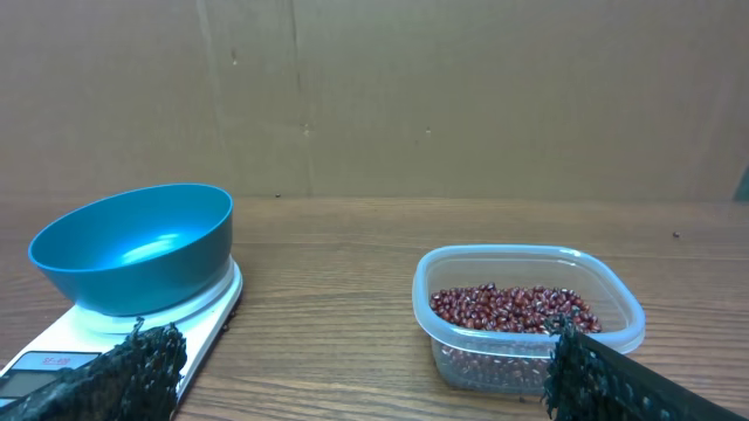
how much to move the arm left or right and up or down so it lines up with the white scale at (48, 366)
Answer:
left: 26.0 centimeters, down: 17.0 centimeters
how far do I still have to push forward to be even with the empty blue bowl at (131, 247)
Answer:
28.1 centimeters
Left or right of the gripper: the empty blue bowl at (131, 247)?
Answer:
left
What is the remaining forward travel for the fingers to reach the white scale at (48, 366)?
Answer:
14.9 centimeters
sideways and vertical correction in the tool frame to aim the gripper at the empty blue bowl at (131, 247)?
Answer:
left: 26.2 centimeters, down: 13.7 centimeters
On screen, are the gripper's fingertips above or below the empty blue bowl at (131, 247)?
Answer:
below
